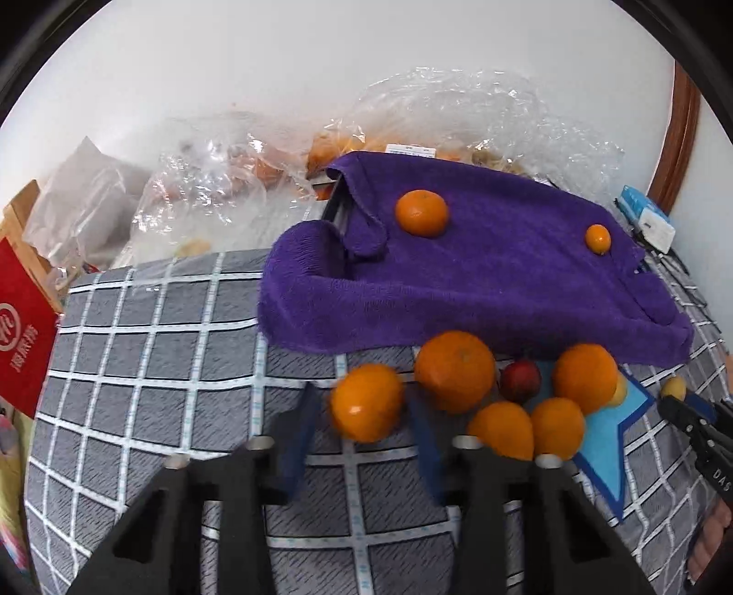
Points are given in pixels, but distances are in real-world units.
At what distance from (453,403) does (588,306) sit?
0.158 meters

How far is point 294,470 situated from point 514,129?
43.5 cm

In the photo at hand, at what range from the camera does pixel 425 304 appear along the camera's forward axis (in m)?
0.128

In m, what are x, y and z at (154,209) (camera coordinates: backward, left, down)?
(-0.185, 0.183, -0.095)

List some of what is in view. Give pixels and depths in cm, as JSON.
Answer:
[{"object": "small red fruit", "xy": [520, 381], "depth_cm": 12.1}, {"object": "orange", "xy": [366, 403], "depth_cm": 10.7}]

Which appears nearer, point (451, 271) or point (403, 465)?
point (403, 465)

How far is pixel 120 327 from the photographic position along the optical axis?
147 mm

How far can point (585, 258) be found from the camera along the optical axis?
0.688ft

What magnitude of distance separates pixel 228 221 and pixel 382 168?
156mm

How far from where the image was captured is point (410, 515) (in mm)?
98

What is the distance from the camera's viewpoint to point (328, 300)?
12.8 centimetres

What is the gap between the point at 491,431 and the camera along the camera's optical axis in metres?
0.099

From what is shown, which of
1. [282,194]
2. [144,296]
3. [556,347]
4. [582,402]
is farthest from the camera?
[282,194]

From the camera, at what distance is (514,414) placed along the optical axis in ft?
0.333

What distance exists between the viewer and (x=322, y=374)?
141 millimetres

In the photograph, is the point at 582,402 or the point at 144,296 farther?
the point at 144,296

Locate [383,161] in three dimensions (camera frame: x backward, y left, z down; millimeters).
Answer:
(-253, -21, -157)

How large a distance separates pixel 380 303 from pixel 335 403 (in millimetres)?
49
